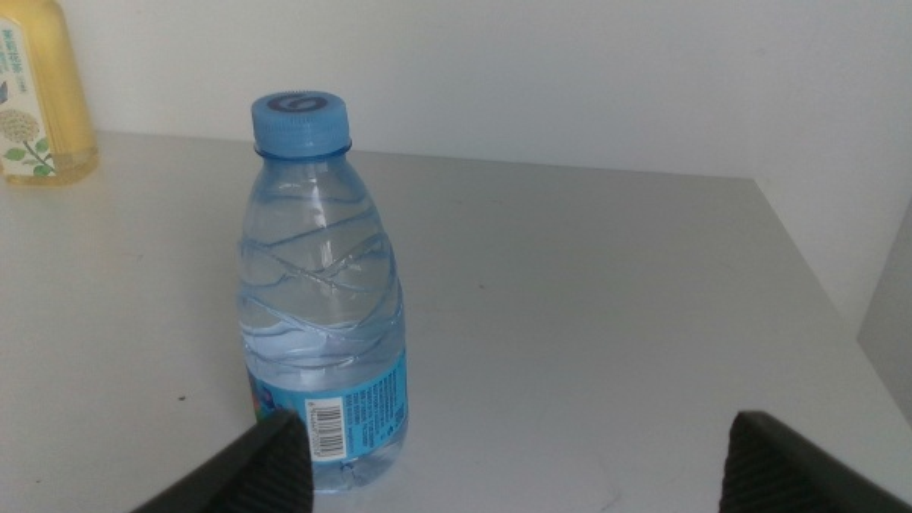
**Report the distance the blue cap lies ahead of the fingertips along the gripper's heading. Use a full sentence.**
The remaining forward travel before the fingers are even with the blue cap is 116 mm.

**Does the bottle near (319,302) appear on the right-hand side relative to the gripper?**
no

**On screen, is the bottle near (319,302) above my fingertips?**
Yes.

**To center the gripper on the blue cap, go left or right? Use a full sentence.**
The side of the gripper that the blue cap is on is the left.

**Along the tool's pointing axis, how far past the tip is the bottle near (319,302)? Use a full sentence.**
To be level with the bottle near (319,302), the gripper must still advance 124 mm.

